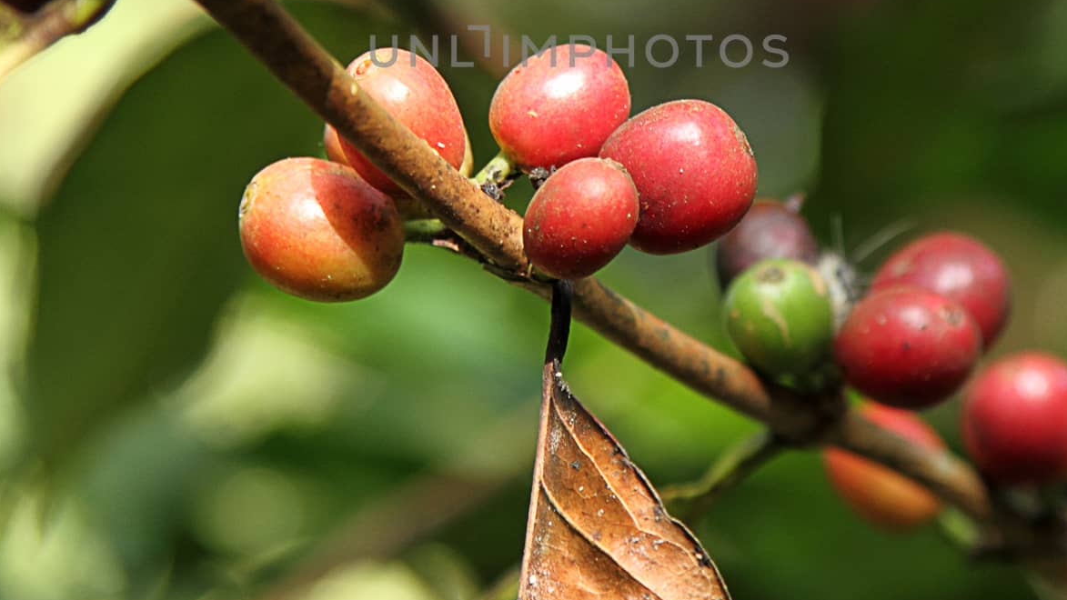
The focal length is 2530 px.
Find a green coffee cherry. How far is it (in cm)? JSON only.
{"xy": [780, 317], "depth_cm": 22.2}
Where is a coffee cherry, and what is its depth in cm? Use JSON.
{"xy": [320, 230], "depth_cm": 20.2}
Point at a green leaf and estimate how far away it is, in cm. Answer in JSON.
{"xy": [156, 228], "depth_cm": 31.2}
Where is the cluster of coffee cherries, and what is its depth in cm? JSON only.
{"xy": [539, 141], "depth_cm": 20.9}
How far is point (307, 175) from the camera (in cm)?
20.4
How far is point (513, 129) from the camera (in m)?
0.210
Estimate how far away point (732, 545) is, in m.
0.386
